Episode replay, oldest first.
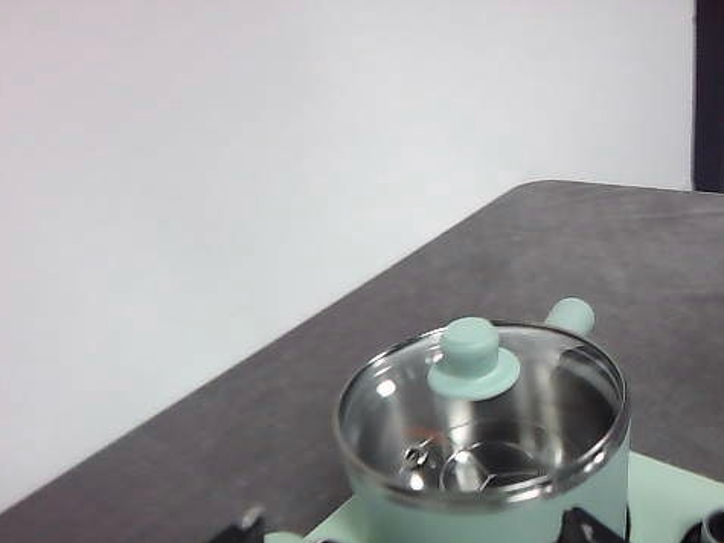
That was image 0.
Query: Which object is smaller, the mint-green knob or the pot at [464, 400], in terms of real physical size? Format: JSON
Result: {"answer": "mint-green knob"}
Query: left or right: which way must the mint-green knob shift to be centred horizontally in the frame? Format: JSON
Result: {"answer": "left"}
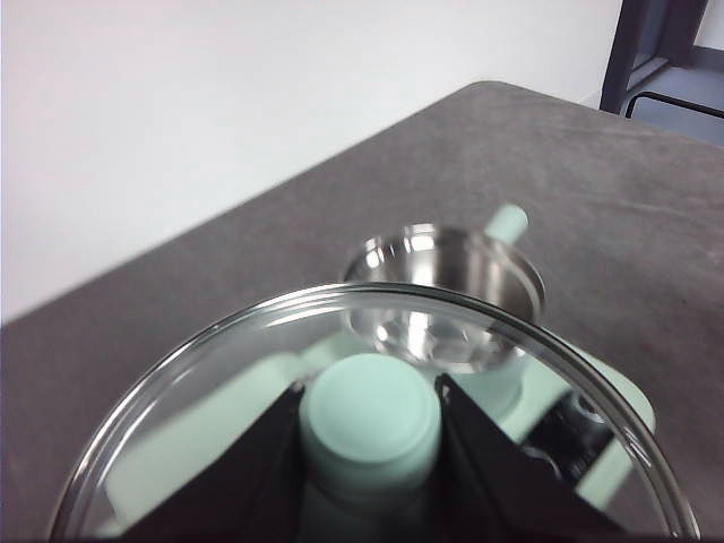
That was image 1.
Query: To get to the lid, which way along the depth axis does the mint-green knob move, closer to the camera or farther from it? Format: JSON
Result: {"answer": "farther"}
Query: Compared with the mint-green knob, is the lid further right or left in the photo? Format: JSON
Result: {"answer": "left"}
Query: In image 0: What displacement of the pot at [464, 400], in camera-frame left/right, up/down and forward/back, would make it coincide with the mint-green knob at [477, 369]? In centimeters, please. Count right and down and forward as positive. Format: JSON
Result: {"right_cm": 0.6, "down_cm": -1.7, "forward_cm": -1.6}
